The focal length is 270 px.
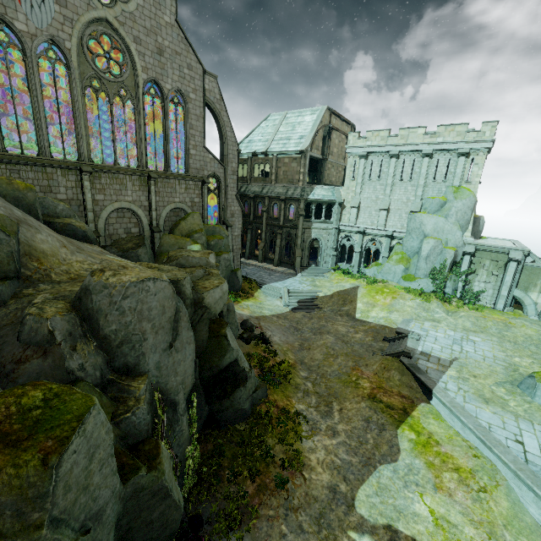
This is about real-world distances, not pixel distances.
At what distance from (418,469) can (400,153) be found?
2876 cm

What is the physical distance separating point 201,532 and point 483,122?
3493 cm

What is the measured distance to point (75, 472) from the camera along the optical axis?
15.1 ft

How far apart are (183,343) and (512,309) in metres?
31.0

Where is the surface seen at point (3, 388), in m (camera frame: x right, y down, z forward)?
(-6.05, 2.68, 6.14)

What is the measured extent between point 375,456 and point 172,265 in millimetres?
13040

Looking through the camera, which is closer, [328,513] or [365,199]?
[328,513]

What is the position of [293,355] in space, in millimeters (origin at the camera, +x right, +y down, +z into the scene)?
(1653, 6041, 19234)

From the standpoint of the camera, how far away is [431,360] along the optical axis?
17.3 metres

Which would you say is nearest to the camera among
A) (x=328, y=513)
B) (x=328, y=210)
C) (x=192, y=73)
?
(x=328, y=513)

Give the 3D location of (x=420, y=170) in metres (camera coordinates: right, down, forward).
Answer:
(15.78, -10.54, 28.45)

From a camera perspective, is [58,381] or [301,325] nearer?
[58,381]

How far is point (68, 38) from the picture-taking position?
1684 centimetres

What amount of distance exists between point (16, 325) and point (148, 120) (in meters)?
29.5

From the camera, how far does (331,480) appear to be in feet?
35.6

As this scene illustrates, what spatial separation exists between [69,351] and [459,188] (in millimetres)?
32447

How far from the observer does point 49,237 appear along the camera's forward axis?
38.7 feet

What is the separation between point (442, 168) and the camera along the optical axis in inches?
1079

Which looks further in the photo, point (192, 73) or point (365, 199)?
point (365, 199)

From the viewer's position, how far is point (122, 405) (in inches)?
284

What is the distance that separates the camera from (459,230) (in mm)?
26297

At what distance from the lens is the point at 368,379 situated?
53.8ft

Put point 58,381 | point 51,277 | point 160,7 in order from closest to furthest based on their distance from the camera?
point 58,381
point 51,277
point 160,7
